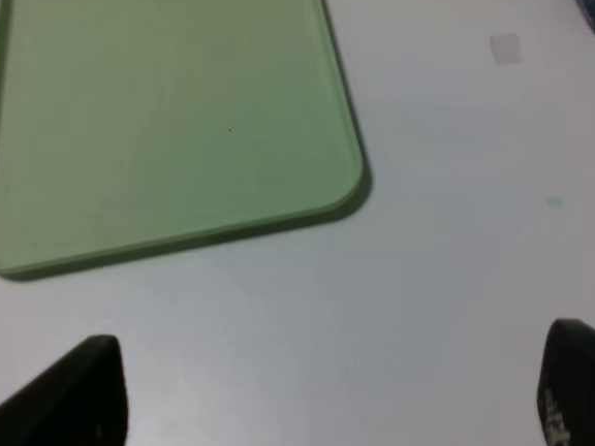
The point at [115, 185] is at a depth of 36.9 centimeters.
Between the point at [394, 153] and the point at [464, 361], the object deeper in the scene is the point at [394, 153].
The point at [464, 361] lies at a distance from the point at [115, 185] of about 21.7 centimeters.
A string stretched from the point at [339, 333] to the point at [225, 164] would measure 12.1 centimeters.
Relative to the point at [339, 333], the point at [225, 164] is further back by 4.9 centimeters.
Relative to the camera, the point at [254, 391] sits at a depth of 31.0 centimeters.
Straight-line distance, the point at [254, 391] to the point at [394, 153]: 15.6 centimeters.
